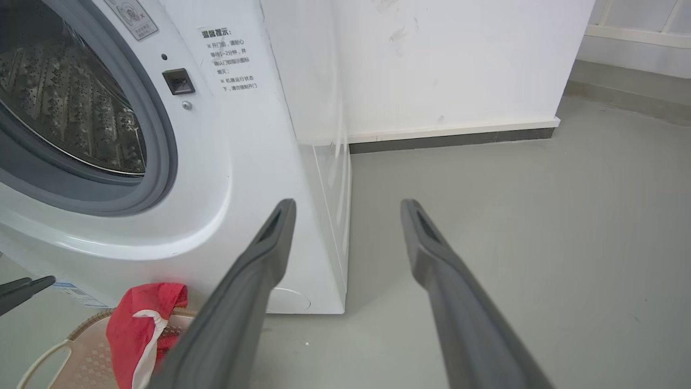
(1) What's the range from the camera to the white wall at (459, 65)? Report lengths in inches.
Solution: approximately 29.6in
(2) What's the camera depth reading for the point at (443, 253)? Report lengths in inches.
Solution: approximately 3.3in
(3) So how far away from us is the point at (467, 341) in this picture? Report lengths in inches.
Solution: approximately 2.5in
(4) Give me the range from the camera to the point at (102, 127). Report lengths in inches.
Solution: approximately 23.4in
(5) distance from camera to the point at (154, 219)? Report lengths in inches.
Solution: approximately 15.1in
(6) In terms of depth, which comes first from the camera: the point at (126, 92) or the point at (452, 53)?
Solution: the point at (126, 92)
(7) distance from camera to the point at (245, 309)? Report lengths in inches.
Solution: approximately 2.6in
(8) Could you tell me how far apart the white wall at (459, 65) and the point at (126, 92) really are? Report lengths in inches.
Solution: approximately 30.8in
